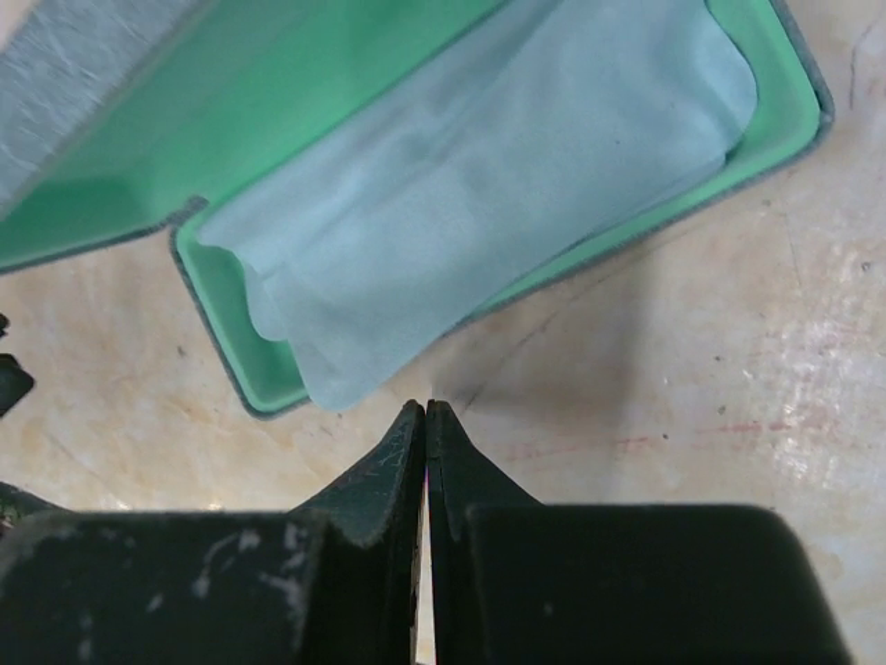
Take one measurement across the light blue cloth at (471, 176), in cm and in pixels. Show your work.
Physical size ~ 14.4 cm
Opposite edges: (252, 317), (714, 22)
Apparent size = sqrt((714 - 252)**2 + (317 - 22)**2) = 548 px
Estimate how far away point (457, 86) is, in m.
0.131
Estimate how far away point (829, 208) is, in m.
0.115
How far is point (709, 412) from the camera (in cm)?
13.1
